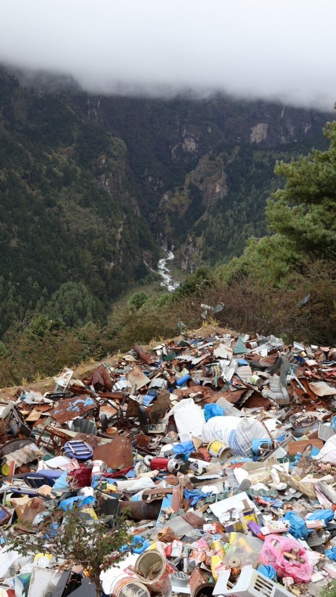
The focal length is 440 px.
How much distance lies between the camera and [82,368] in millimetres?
9312

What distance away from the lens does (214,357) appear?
830cm

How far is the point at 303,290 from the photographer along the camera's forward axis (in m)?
12.0

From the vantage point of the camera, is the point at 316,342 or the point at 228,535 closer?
the point at 228,535

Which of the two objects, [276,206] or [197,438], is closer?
[197,438]

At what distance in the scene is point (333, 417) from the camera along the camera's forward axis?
553 cm

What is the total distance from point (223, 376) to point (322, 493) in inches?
148

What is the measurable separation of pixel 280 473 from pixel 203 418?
2.07 metres

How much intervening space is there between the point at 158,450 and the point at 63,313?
70272 millimetres

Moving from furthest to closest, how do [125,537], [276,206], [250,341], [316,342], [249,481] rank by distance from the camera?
[276,206], [316,342], [250,341], [249,481], [125,537]

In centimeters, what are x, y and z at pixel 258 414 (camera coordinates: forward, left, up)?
(623, -129, -166)

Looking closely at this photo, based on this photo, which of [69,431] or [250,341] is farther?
[250,341]

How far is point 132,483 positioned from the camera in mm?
4379

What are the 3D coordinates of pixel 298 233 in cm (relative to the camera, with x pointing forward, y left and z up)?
(1306, -391, 193)

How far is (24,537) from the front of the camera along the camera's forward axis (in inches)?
134

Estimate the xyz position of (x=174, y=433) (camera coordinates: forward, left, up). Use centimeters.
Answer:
(589, -9, -182)

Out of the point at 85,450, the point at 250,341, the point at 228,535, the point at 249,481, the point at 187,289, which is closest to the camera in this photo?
the point at 228,535

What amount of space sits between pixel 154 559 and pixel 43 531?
2.55 ft

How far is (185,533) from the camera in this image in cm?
337

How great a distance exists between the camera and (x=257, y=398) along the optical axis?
680 centimetres

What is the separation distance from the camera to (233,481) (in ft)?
13.5

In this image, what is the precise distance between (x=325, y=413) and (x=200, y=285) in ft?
33.7

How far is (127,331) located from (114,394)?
5319 mm
